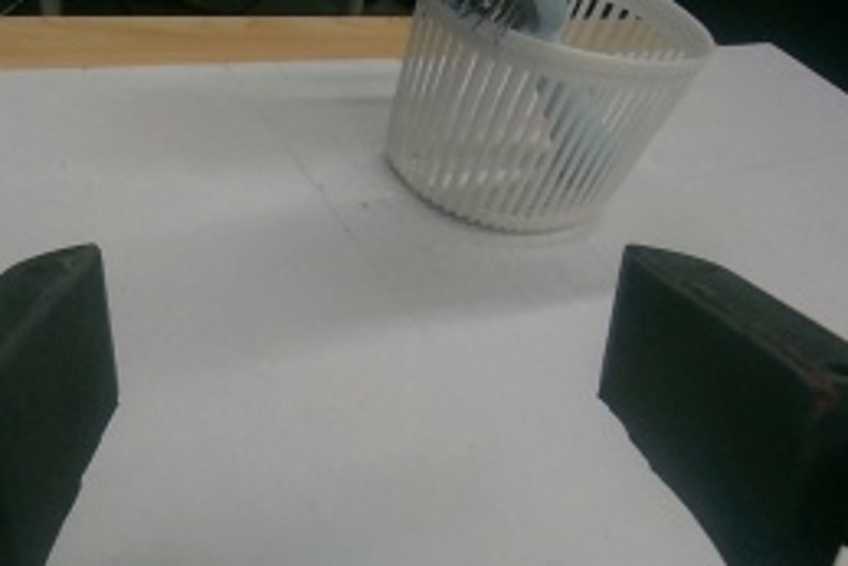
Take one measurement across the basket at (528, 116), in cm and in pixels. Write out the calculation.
Real size ≈ 12.7 cm
Edges: (418, 5), (637, 159)
Size in the image = sqrt((637 - 418)^2 + (159 - 5)^2) = 268 px
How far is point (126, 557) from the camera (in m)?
0.199
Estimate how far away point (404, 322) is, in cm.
29.2
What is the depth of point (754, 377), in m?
0.081
